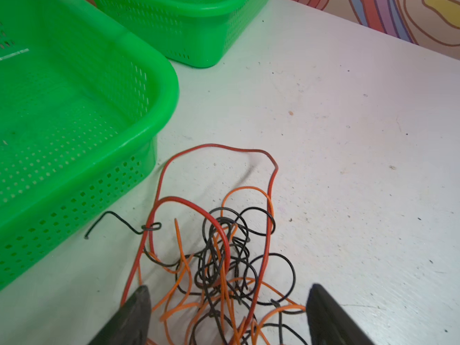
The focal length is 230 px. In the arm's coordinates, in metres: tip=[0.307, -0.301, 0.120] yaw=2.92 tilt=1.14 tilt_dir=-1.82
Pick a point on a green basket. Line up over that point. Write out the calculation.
Green basket: at (35, 98)
Where the gripper would land: (221, 330)
Error right in the image ≈ -0.247 m
Error up in the image ≈ 0.236 m
Image right, in the arm's axes = (cos(yaw), sin(yaw)) = (cos(2.92), sin(2.92)) = (-0.976, 0.220)
Image up, in the arm's axes = (-sin(yaw), cos(yaw)) = (-0.220, -0.976)
Move = error right * image right + error up * image up = -0.247 * (-0.976, 0.220) + 0.236 * (-0.220, -0.976) = (0.189, -0.285) m
Target = tip + move = (0.307, -0.301) + (0.189, -0.285) = (0.496, -0.586) m
Length of the move = sqrt(0.189^2 + (-0.285)^2) = 0.342 m
Lined up before the move (within 0.02 m)? 0.342 >= 0.02, so no
